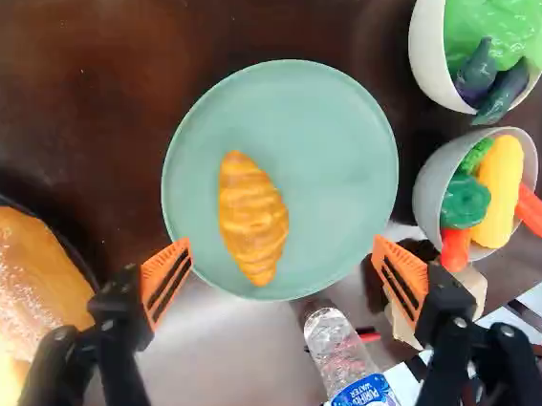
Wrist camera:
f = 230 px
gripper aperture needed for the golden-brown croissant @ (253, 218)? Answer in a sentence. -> The width of the golden-brown croissant @ (253, 218) is 6.3 centimetres.
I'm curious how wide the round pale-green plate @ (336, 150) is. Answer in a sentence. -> Width-wise, the round pale-green plate @ (336, 150) comes in at 25.0 centimetres.
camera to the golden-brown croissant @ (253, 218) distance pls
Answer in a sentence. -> The depth of the golden-brown croissant @ (253, 218) is 20.2 centimetres.
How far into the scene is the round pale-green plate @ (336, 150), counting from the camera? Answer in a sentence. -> The depth of the round pale-green plate @ (336, 150) is 24.9 centimetres.
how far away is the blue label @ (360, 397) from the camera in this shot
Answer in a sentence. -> The blue label @ (360, 397) appears at a camera distance of 21.2 centimetres.
